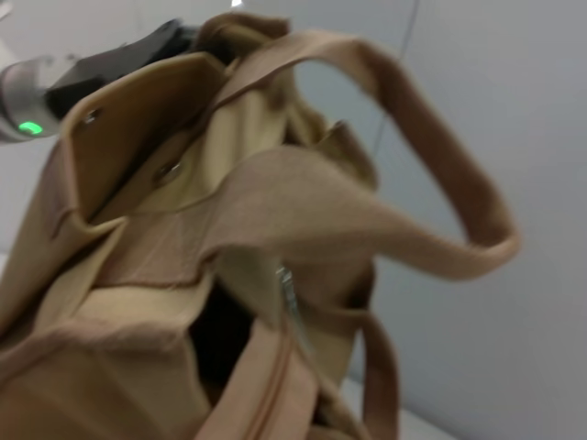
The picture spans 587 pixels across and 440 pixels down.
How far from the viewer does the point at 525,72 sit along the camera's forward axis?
0.65m

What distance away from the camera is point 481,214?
0.24m

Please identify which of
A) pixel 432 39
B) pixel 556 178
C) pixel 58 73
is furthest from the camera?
pixel 432 39

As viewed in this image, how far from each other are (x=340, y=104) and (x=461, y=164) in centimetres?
62.5

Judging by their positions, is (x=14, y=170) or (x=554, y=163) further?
(x=14, y=170)

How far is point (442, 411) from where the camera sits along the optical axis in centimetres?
88.3

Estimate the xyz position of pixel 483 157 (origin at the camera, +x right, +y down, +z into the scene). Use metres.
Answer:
(0.223, -0.078, 0.678)

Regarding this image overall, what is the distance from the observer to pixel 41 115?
36.9 centimetres

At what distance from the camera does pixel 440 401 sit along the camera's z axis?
0.88 metres

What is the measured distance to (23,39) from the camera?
32.59 inches

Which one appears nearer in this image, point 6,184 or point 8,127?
point 8,127

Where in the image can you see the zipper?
(290, 298)

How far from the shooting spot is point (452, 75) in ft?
2.35

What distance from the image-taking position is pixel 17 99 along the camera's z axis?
0.37 metres

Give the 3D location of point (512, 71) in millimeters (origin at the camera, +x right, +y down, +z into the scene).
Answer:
(250, -178, 661)

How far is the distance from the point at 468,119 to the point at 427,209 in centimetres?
12.2

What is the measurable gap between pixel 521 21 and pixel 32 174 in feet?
2.41

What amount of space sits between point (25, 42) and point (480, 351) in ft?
2.65
